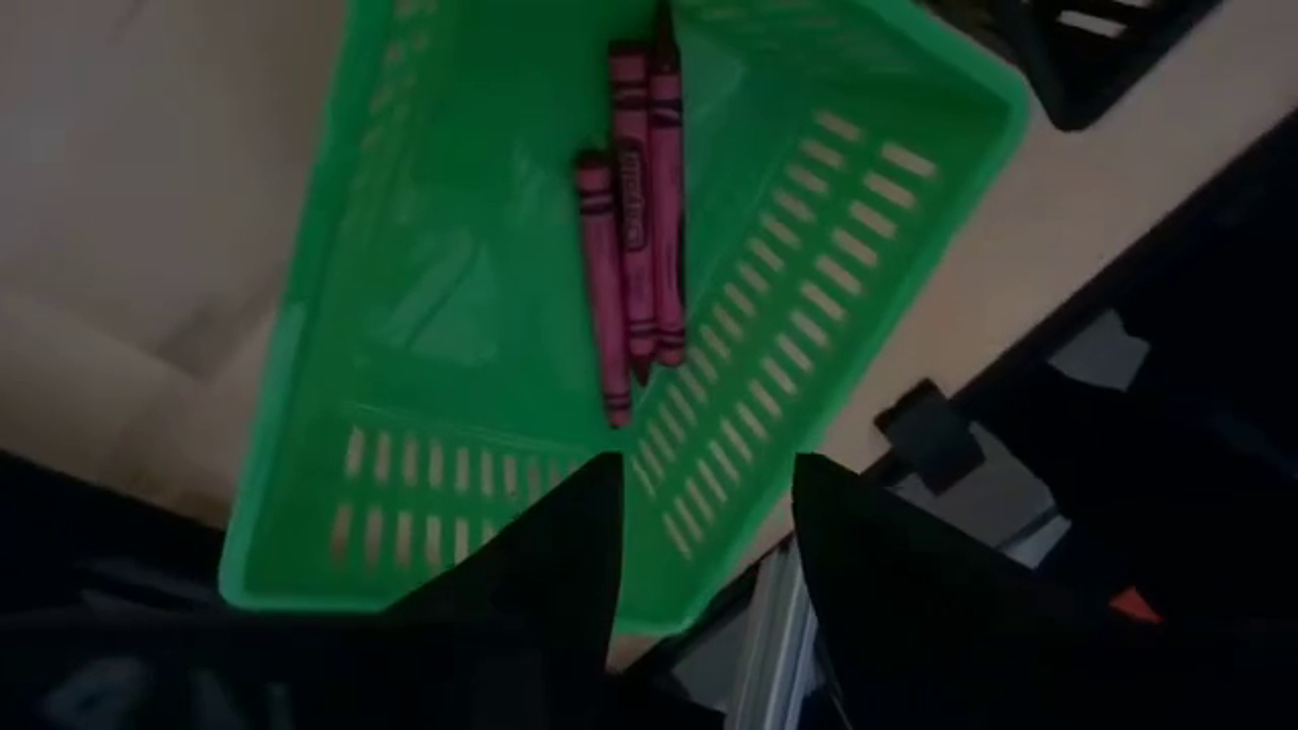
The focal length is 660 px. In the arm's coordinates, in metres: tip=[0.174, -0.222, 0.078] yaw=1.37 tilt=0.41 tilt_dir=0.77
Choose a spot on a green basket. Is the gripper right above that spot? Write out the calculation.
Green basket: at (508, 347)
Where the gripper would land: (593, 291)
Gap right in the picture ≈ -0.023 m
Gap up in the picture ≈ -0.017 m
Picture right, in the arm's axes = (cos(yaw), sin(yaw)) = (cos(1.37), sin(1.37)) = (0.199, 0.980)
Picture up, in the arm's axes = (-sin(yaw), cos(yaw)) = (-0.980, 0.199)
Move = gap right × picture right + gap up × picture up = -0.023 × (0.199, 0.980) + (-0.017) × (-0.980, 0.199) = (0.012, -0.026) m
New position = tip + move = (0.174, -0.222) + (0.012, -0.026) = (0.186, -0.248) m
Distance to move = √(0.012² + (-0.026)²) = 0.029 m
Lined up (within 0.02 m)? 0.029 ≥ 0.02, so no
